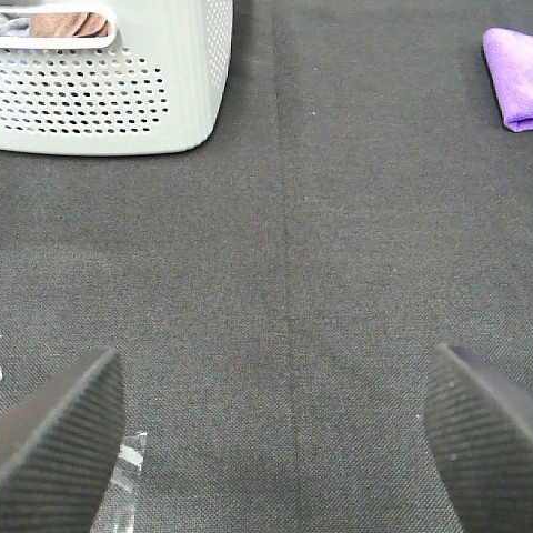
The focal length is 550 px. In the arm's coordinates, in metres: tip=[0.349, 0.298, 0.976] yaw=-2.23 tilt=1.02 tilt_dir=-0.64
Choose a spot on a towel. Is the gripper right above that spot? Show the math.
Towel: pixel (48, 24)
Where the gripper would land: below the picture
Gap right in the picture ≈ -0.145 m
Gap up in the picture ≈ 0.277 m
Picture right, in the arm's axes = (cos(yaw), sin(yaw)) = (cos(-2.23), sin(-2.23)) = (-0.612, -0.790)
Picture up, in the arm's axes = (-sin(yaw), cos(yaw)) = (0.790, -0.612)
Move = gap right · picture right + gap up · picture up = -0.145 · (-0.612, -0.790) + 0.277 · (0.790, -0.612) = (0.308, -0.055) m
Goal = tip + move = (0.349, 0.298) + (0.308, -0.055) = (0.657, 0.243) m
Length of the move = √(0.308² + (-0.055)²) = 0.313 m
Lined up (within 0.02 m)? 0.313 ≥ 0.02, so no
